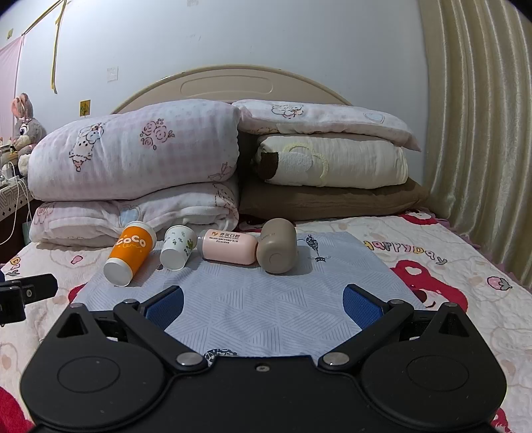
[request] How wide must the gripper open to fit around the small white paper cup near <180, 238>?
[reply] 57 mm
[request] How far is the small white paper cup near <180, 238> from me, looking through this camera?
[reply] 471 mm
